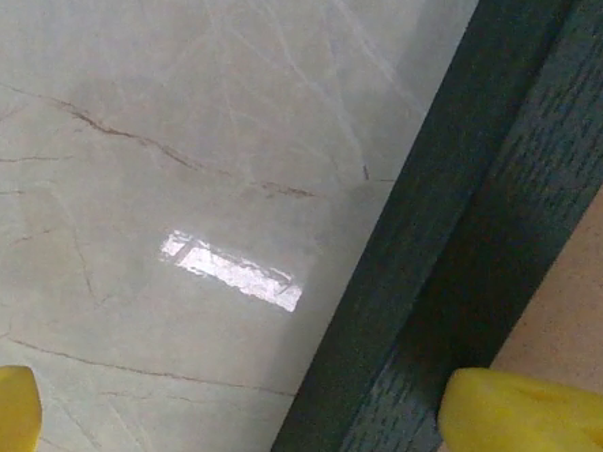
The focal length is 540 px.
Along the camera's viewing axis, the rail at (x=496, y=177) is 8.3 centimeters out.
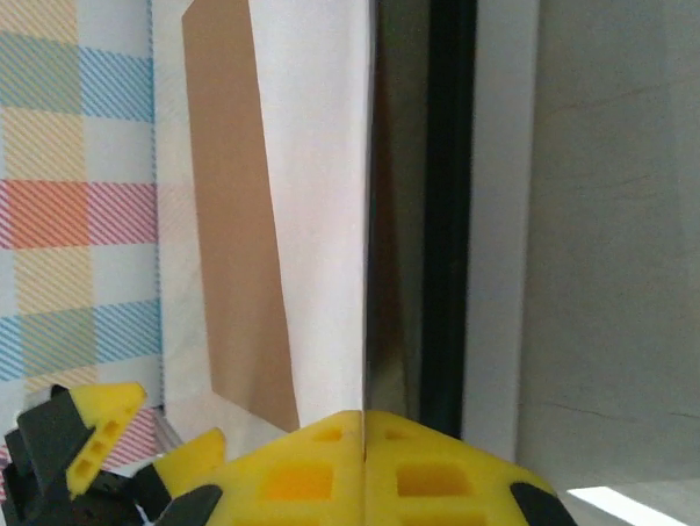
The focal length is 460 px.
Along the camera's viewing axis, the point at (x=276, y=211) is 35.8 centimeters out.
